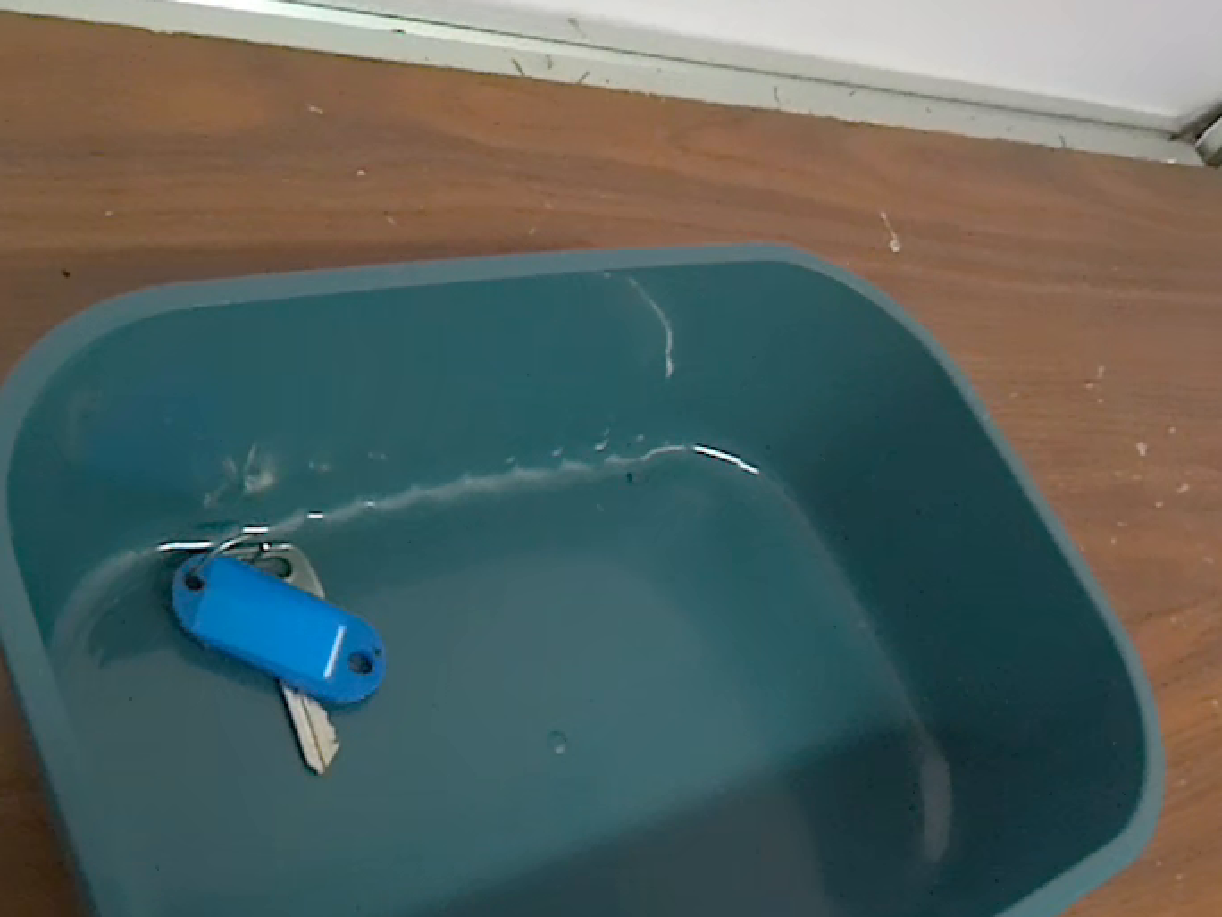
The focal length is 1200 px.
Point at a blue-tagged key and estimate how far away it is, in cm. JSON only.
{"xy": [245, 617], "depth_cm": 26.2}
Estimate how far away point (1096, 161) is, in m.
0.60
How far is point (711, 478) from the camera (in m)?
0.36
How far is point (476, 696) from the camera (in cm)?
28.8
